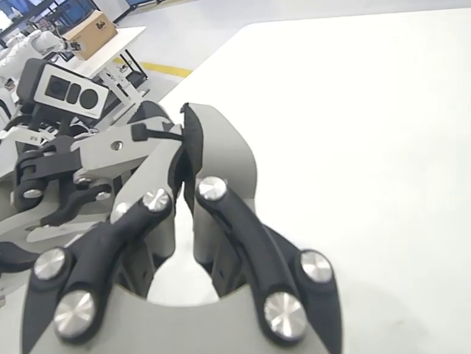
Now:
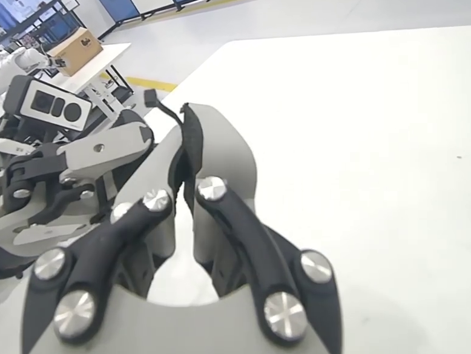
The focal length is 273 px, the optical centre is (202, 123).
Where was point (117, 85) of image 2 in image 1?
[132, 70]
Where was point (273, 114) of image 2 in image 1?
[298, 102]
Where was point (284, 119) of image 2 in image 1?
[311, 108]
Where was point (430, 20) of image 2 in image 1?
[468, 3]
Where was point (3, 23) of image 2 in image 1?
[20, 6]
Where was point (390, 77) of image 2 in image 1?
[437, 62]
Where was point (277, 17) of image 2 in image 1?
[298, 0]
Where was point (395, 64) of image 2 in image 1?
[443, 48]
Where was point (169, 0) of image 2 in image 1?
out of view
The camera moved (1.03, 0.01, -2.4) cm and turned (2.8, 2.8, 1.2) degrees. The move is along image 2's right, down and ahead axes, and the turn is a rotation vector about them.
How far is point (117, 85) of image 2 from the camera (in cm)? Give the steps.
Match in image 1: (132, 70)
Lens distortion: small
Corrected for the turn = (132, 70) rotated by (-2.8, -2.8, -1.2) degrees = (117, 85)
Shift in x = 117 - 117 = 0 px, too small to triangulate
Depth ~ 274.8 cm
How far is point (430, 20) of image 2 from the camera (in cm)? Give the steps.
Match in image 1: (468, 3)
Lens distortion: small
Corrected for the turn = (468, 3) rotated by (-2.8, -2.8, -1.2) degrees = (436, 18)
Shift in x = 436 - 430 = 6 px, too small to triangulate
Depth ~ 137.0 cm
